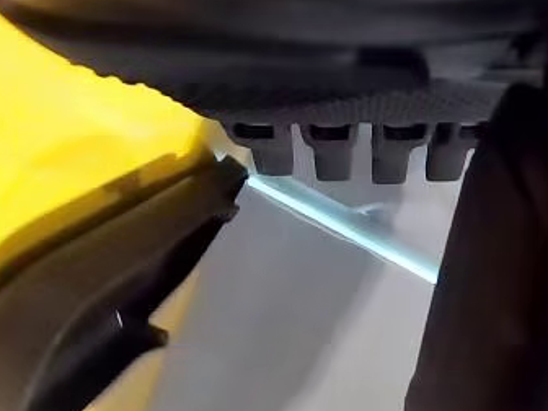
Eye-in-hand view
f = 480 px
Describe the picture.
A blurry close-up shows dark gripper parts, a toothed black piece at the top, a bright yellow area on the left, and a thin pale-blue strip across a grey-white surface.
Out of the spot at pixel (x=110, y=284) and the spot at pixel (x=12, y=31), which is closer in?
the spot at pixel (x=12, y=31)
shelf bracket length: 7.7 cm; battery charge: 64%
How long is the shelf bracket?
7.7 cm
Tell me how far into the scene the spot at (x=72, y=313) sits, measured from the camera.
around 0.242 metres
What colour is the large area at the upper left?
It is bright yellow.
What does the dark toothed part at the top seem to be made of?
It seems to be made of black plastic or rubber.
